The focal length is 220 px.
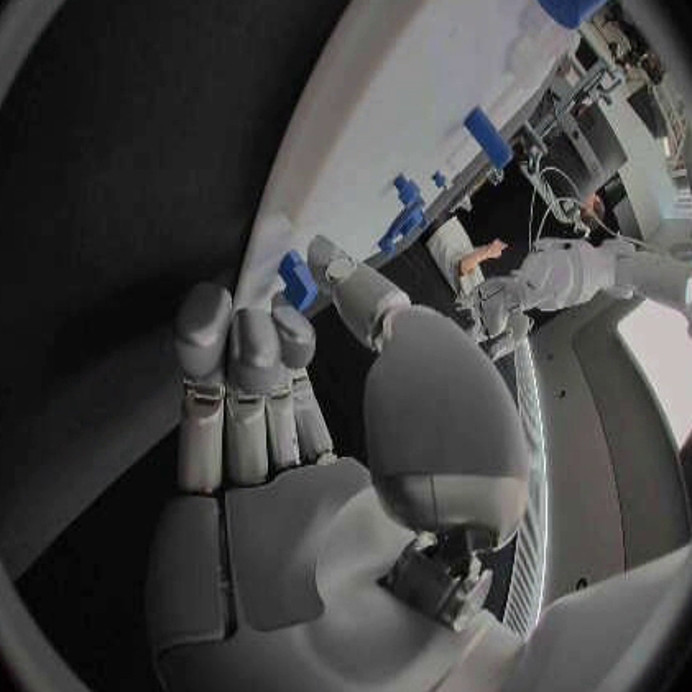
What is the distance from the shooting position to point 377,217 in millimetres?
192

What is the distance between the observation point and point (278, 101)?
1.94 inches

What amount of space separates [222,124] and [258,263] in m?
0.07

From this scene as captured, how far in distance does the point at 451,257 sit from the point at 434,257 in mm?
141

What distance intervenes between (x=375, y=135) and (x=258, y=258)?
71 mm

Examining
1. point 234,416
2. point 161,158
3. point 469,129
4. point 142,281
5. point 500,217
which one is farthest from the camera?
point 500,217

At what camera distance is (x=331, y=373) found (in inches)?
29.63

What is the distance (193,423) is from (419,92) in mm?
132

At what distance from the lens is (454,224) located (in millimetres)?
1595

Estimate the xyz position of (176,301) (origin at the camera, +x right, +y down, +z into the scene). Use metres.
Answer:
(-0.077, -0.016, 0.083)

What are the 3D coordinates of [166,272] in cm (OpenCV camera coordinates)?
(-6.8, -2.2, 6.6)

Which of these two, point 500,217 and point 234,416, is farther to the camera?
point 500,217

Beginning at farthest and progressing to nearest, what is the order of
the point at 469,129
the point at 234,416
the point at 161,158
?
the point at 469,129 → the point at 234,416 → the point at 161,158

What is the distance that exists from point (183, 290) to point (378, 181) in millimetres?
105

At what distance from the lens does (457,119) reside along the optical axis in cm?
9.8

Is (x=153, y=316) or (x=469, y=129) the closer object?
(x=153, y=316)

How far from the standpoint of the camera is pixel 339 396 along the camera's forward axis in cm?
73.7

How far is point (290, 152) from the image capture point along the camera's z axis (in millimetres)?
62

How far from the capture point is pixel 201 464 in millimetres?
71

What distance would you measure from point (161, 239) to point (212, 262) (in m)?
0.03

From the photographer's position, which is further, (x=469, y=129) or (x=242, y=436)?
(x=469, y=129)

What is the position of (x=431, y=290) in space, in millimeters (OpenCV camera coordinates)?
(615, -317, 1506)

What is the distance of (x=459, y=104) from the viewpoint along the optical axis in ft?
0.27
